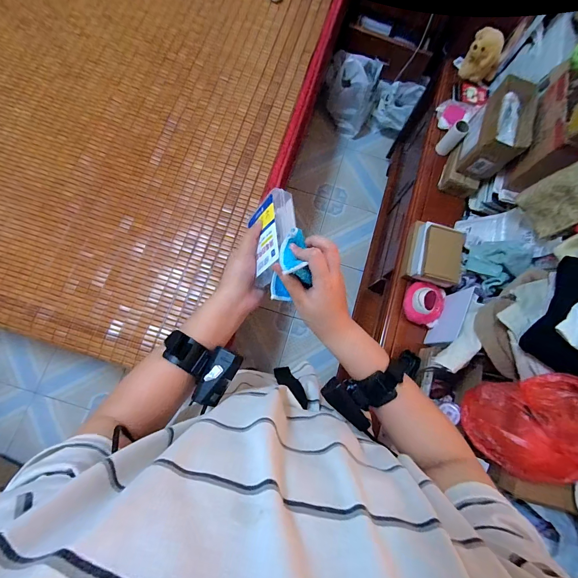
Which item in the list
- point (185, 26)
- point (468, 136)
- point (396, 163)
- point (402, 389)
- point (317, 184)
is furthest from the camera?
point (317, 184)

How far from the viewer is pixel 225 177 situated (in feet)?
3.19

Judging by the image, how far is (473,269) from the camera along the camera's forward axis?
0.81 metres

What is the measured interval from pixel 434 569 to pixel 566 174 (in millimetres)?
767

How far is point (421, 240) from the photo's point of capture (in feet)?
2.70

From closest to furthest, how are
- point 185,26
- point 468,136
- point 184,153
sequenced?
1. point 468,136
2. point 184,153
3. point 185,26

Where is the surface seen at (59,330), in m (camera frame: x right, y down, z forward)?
(-0.616, 0.112, 0.840)

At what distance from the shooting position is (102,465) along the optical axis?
232mm

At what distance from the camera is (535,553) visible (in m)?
0.23

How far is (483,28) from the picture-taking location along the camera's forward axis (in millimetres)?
934

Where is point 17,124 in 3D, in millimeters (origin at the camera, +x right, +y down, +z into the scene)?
(-839, -508, 970)

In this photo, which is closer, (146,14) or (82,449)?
(82,449)

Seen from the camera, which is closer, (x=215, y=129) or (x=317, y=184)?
(x=215, y=129)

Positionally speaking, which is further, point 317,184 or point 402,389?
point 317,184

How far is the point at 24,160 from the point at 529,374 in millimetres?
1413

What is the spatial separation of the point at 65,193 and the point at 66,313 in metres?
0.37

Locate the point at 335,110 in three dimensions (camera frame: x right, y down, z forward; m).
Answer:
(0.235, -0.897, 1.573)

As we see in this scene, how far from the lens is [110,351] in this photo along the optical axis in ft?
2.73

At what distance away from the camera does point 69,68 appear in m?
1.05

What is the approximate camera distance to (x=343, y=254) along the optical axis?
1571 mm

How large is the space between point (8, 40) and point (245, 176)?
0.96 meters

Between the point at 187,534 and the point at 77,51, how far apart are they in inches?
56.99

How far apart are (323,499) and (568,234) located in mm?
770
